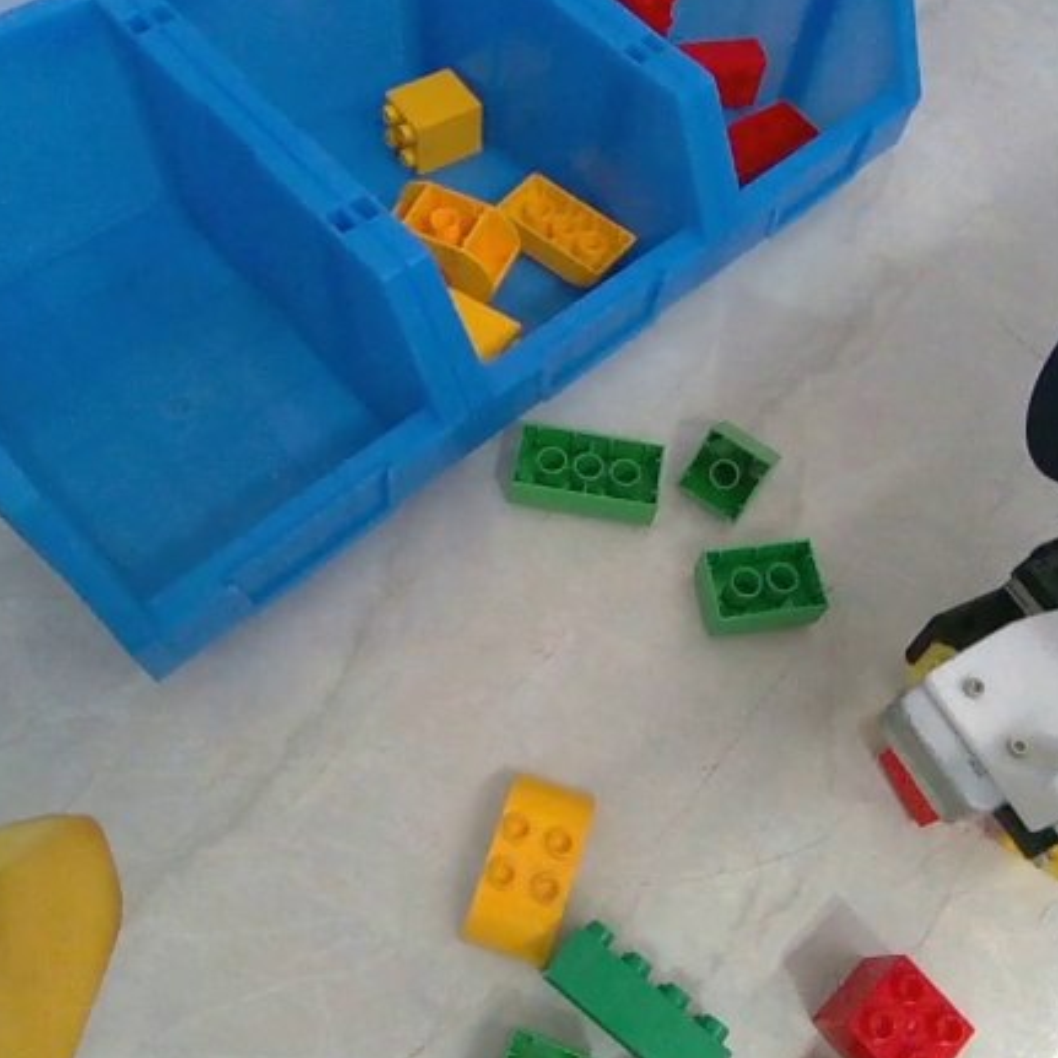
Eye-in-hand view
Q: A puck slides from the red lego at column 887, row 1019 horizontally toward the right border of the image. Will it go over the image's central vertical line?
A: no
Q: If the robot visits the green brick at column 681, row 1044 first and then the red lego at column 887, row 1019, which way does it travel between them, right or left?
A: right
